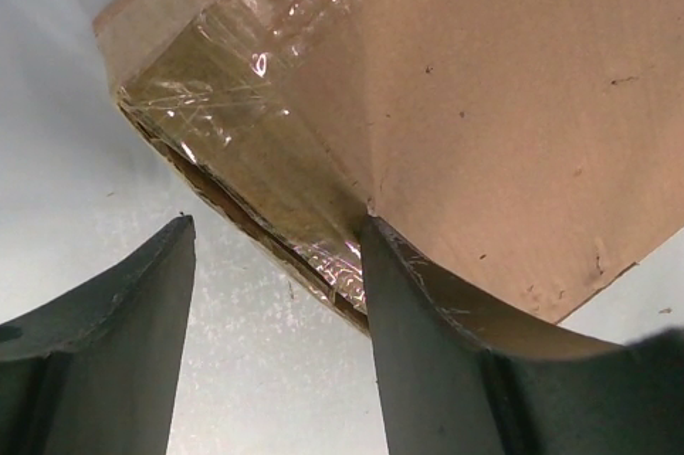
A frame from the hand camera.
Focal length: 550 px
**Question:** How far are the fingers' ends from the box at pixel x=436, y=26?
[1] 3.9 cm [2] 2.4 cm [3] 1.4 cm [4] 6.4 cm
**Answer:** 4

